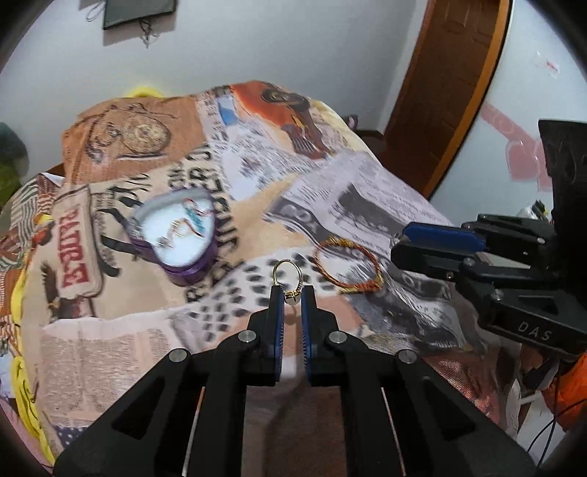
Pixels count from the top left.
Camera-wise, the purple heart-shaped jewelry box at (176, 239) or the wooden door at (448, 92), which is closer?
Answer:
The purple heart-shaped jewelry box
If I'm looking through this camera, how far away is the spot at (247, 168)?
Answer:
12.1 in
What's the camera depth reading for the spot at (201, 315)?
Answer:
6.8 in
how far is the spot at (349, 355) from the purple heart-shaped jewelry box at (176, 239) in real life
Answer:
7.5 in
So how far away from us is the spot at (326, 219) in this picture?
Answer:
9.5 in
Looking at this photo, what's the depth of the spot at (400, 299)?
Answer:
6.8 in
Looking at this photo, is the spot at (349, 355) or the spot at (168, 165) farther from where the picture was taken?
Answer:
The spot at (168, 165)
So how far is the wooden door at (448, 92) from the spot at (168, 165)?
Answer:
77.7 in
